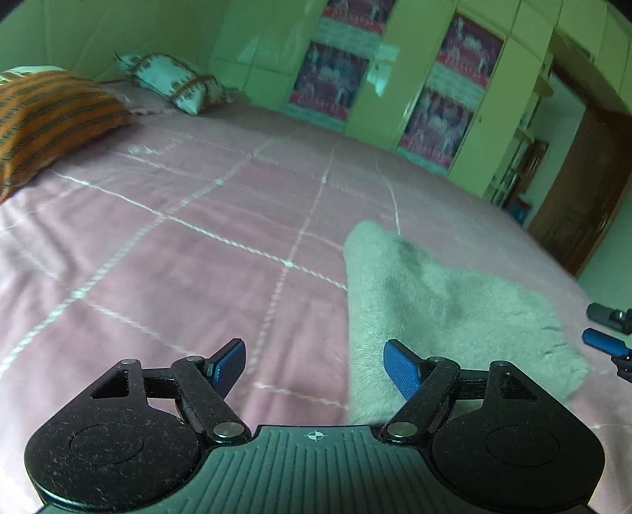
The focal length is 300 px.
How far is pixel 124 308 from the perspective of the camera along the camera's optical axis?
183 mm

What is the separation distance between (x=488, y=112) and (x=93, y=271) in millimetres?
2190

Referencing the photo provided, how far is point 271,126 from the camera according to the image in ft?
2.81

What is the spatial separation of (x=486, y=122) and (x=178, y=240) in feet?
6.89

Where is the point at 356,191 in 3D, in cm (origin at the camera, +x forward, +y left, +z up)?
(57.6, -8.5, 16.5)

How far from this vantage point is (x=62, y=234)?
20.8cm

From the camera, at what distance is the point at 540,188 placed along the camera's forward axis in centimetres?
357.0

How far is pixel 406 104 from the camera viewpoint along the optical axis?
1.60 metres

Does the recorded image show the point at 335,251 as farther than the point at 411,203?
No

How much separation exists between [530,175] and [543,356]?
5395 millimetres

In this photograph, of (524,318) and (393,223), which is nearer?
(524,318)

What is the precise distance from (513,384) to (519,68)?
228.3cm

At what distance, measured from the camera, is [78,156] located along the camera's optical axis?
0.34m

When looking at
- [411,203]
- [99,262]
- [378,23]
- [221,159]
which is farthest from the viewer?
[378,23]

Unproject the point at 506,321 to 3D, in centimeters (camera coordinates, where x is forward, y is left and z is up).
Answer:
(25.6, -19.9, -4.9)

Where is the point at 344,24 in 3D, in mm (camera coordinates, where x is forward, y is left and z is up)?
(1309, -185, 1501)

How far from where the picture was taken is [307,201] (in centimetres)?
45.2

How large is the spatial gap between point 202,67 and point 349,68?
0.91m

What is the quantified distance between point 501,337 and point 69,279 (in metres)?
0.38

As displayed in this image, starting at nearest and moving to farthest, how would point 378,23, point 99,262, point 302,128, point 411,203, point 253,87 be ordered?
point 99,262 < point 411,203 < point 302,128 < point 378,23 < point 253,87

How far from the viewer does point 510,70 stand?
51.01 inches

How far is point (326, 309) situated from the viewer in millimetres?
265

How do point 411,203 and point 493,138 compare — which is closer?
point 411,203
